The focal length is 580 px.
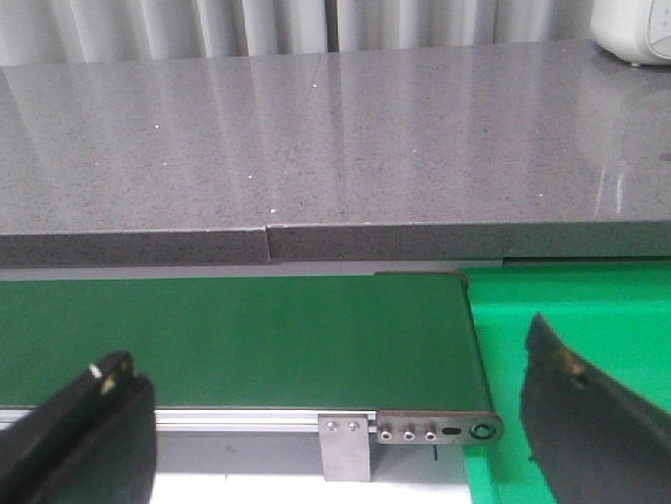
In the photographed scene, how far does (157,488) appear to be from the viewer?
0.43m

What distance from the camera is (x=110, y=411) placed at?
0.10m

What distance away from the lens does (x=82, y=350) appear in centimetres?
44.9

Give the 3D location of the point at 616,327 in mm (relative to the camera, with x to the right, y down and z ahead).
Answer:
(255, 68, 538)

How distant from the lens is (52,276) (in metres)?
0.57

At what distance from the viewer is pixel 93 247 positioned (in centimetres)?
55.7

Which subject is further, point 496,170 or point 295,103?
point 295,103

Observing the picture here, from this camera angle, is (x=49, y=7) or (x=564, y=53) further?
(x=49, y=7)

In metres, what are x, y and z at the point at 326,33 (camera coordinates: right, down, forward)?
(-0.016, -0.402, 1.052)

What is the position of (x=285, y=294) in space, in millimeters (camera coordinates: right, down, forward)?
(-42, 36, 491)

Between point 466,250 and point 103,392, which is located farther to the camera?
point 466,250

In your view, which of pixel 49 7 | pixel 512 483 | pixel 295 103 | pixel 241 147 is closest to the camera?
pixel 512 483

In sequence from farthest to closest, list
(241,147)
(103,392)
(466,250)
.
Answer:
(241,147) > (466,250) > (103,392)

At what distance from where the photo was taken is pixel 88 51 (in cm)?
107.5

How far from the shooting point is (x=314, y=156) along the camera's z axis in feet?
2.19

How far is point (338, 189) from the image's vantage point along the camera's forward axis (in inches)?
23.35

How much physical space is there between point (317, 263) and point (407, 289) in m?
0.11

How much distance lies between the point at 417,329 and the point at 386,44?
0.75 meters

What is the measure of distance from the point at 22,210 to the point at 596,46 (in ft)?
2.98

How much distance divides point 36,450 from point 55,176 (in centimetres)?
65.6

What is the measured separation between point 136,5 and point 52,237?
0.66 m

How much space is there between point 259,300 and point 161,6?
0.77 m

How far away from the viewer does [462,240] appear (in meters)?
0.54
